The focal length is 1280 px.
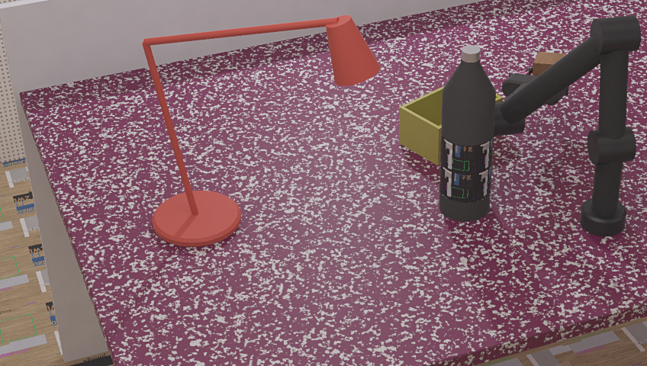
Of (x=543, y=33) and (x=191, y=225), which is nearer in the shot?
(x=191, y=225)

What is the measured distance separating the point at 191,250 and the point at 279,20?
0.758 meters

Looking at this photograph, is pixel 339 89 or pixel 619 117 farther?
pixel 339 89

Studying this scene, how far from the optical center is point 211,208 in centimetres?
222.5

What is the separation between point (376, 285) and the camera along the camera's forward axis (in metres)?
2.065

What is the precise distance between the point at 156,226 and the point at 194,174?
186mm

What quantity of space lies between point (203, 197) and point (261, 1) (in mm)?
614

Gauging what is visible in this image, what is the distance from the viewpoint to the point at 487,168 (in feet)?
7.090

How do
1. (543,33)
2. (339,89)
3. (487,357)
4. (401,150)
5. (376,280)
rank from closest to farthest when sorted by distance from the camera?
(487,357)
(376,280)
(401,150)
(339,89)
(543,33)

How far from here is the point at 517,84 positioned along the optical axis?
2.311 metres

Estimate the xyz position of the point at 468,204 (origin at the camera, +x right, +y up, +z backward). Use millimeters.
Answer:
(246, -37, -2183)

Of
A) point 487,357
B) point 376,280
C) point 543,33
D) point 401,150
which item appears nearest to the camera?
point 487,357

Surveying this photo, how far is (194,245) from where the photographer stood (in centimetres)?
215.5

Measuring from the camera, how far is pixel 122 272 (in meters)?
2.111

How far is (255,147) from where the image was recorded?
2418 millimetres

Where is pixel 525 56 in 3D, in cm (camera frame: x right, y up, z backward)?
(42.3, 26.6, -268.5)

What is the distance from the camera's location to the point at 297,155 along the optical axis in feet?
7.841

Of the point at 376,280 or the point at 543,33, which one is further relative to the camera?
the point at 543,33

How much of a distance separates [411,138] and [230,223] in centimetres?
40.6

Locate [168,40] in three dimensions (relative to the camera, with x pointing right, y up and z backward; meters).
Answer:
(-0.245, 0.225, -2.024)

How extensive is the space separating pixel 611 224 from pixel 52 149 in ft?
3.435

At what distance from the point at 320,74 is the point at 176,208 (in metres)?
0.554

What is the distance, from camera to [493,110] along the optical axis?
2.104 metres
